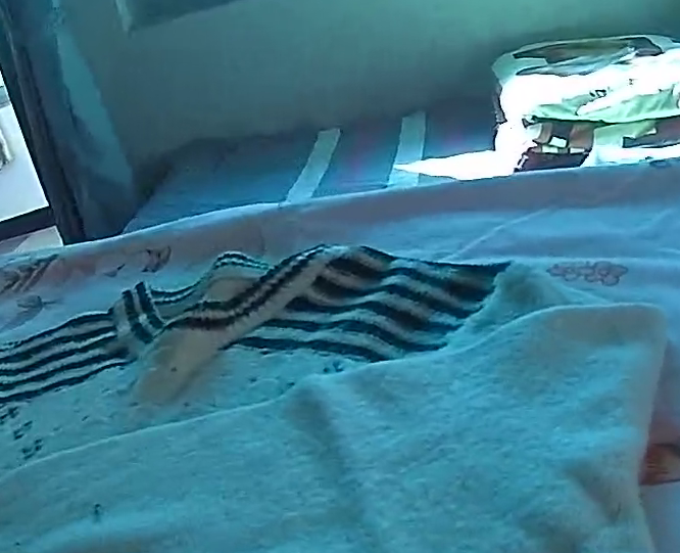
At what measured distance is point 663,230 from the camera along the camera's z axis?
1.322ft

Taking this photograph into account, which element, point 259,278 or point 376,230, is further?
point 376,230

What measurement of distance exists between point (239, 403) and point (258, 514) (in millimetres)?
83

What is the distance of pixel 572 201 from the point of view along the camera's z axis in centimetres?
45.1

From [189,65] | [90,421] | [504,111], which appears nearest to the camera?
[90,421]

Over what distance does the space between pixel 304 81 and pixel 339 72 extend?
0.09 meters

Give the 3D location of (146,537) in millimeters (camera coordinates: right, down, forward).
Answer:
(-69, 90, 252)

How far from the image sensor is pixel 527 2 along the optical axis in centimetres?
179.1

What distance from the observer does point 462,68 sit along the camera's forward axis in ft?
6.14

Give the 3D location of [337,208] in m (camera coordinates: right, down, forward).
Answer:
(-0.002, -0.044, 0.489)

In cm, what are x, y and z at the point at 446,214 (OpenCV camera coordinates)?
(6.5, -3.9, 46.8)

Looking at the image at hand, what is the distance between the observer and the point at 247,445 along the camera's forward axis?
0.950 ft

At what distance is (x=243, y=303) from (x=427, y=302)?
0.315 feet

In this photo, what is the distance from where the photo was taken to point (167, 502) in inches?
10.55

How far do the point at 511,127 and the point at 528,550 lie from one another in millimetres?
1286

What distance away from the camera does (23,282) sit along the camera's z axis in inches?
21.45

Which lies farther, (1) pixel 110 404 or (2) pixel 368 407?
(1) pixel 110 404

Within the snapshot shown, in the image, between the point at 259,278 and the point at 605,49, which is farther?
the point at 605,49

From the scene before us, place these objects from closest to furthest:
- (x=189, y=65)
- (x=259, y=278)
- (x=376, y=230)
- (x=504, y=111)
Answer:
1. (x=259, y=278)
2. (x=376, y=230)
3. (x=504, y=111)
4. (x=189, y=65)

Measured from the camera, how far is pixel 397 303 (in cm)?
37.0

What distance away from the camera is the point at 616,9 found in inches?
69.39

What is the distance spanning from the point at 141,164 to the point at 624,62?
1274 millimetres

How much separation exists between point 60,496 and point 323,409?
113mm
